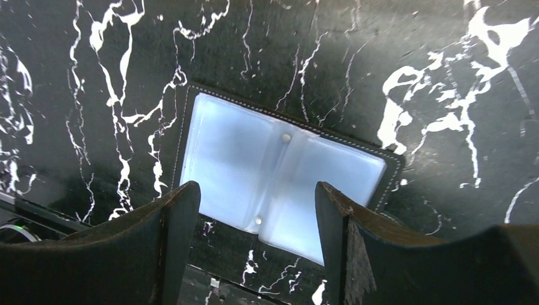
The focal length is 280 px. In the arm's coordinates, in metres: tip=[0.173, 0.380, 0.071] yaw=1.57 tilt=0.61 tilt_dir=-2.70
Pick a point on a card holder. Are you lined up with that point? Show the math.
Card holder: at (257, 157)
Going straight down, the gripper lands at: (277, 158)
Offset right in the picture ≈ -0.015 m
Offset up in the picture ≈ 0.000 m
Picture right, in the arm's axes = (cos(yaw), sin(yaw)) = (cos(1.57), sin(1.57)) = (0.001, 1.000)
Picture up, in the arm's axes = (-sin(yaw), cos(yaw)) = (-1.000, 0.001)
Move = offset right × picture right + offset up × picture up = -0.015 × (0.001, 1.000) + 0.000 × (-1.000, 0.001) = (0.000, -0.015) m
New position = tip + move = (0.173, 0.380) + (0.000, -0.015) = (0.173, 0.365) m
Length of the move = √(0.000² + (-0.015)²) = 0.015 m
Lined up (within 0.02 m)? 0.015 < 0.02, so yes
